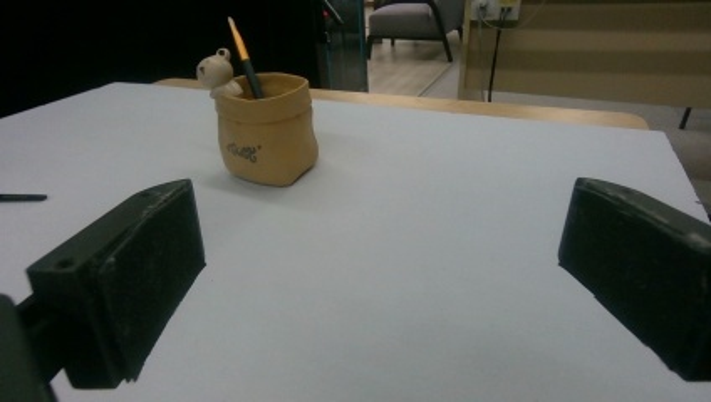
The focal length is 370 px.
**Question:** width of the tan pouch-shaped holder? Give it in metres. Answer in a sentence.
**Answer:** The tan pouch-shaped holder is roughly 0.080 metres across.

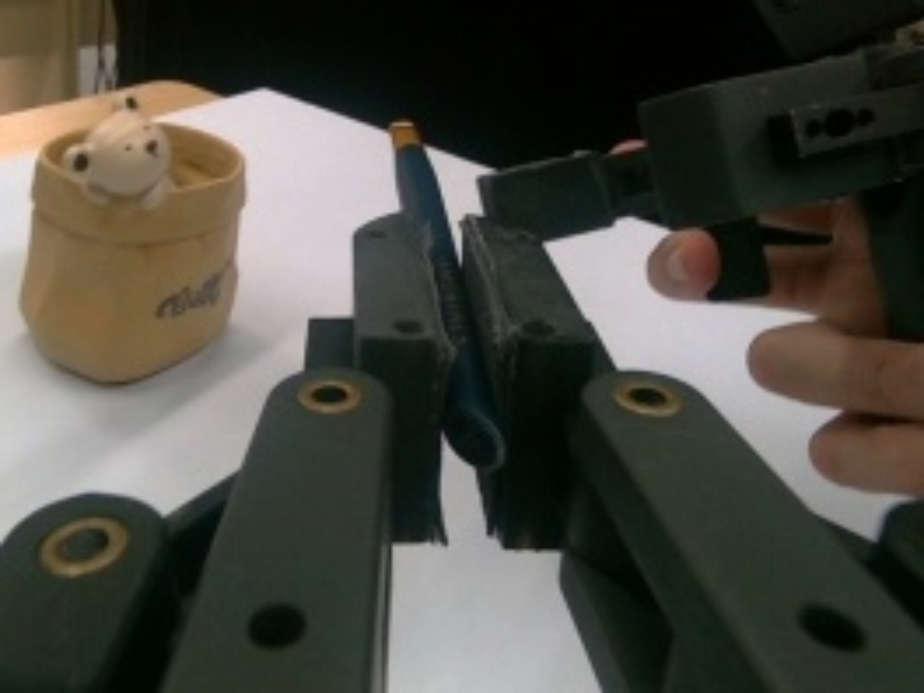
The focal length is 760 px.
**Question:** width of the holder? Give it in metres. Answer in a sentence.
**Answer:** The holder is roughly 0.073 metres across.

